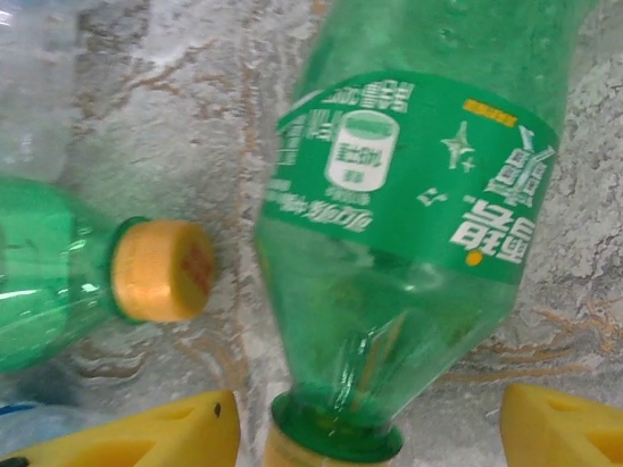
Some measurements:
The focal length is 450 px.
Sorting items by how far they are from the camera, closest first, does the yellow cap located at 163,266 come after the green bottle located at 421,130?

yes

Moving a pointer rightward across the image, is the green bottle located at 421,130 reached after the yellow cap located at 163,266?

yes

Should a centred tool travel away from or towards the left side of the frame to grab the green bottle located at 421,130?

away from

Should someone behind the camera, looking the same way, grab the yellow cap located at 163,266 with their right or left hand if they want to reach across their body?

right

Which direction should the green bottle located at 421,130 be pushed, away from the camera or toward the camera, so it ends up the same distance from the lens as the yellow cap located at 163,266?

away from the camera

